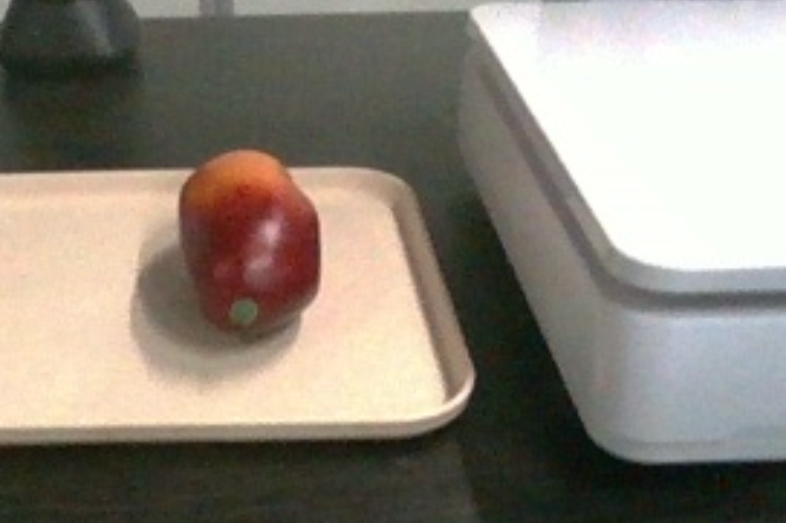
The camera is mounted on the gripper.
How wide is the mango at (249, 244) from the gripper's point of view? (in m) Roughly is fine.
0.06 m
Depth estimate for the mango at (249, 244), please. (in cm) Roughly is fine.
46 cm
